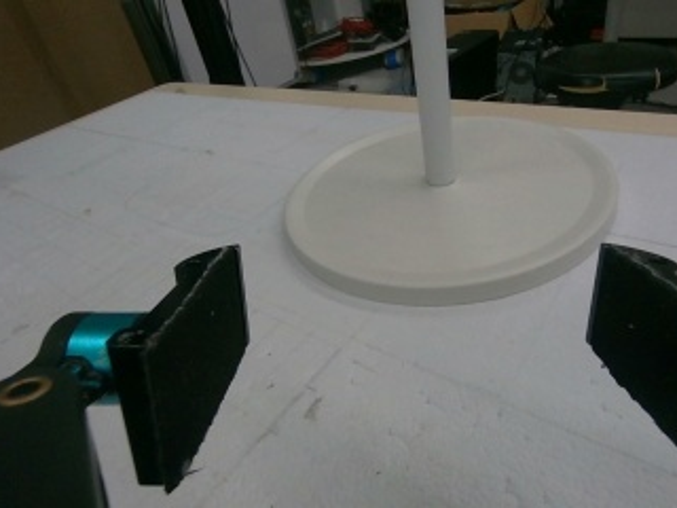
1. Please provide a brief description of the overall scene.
A white stand with a round base and a slender pole is placed on a white tabletop. Two black gripper jaws, one with a teal fitting beside it, are visible in the foreground. Various items are cluttered in the background beyond the table.
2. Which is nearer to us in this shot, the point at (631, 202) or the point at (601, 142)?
The point at (631, 202).
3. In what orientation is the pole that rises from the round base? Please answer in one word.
Upright
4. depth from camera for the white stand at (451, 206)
10.4 in.
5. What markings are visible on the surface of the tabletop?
Faint lines and small dark scuffs
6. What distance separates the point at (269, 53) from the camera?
101.8 in.
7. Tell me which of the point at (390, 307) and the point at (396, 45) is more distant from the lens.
The point at (396, 45).
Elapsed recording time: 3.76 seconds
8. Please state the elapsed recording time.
The elapsed recording time is 3.76 seconds.
